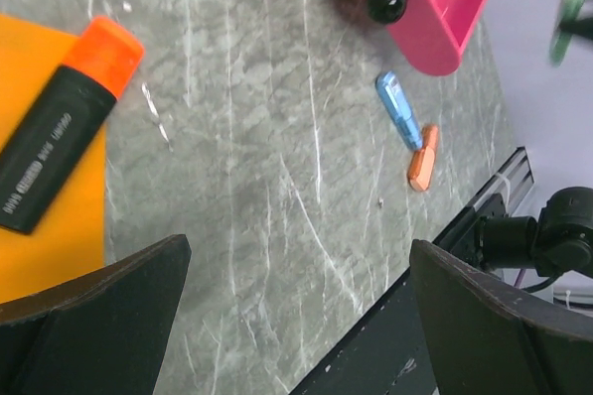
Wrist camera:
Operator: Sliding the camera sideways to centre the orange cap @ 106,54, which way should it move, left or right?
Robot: left
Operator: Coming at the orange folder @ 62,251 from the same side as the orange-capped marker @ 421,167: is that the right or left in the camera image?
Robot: right
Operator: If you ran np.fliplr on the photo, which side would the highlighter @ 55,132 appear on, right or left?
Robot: right
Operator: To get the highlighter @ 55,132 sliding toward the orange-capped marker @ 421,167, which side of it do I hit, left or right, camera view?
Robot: left
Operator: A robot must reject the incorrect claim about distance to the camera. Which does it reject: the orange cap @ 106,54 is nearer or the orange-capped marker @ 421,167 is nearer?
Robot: the orange-capped marker is nearer
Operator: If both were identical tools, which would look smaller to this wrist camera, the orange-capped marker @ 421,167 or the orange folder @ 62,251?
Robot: the orange-capped marker
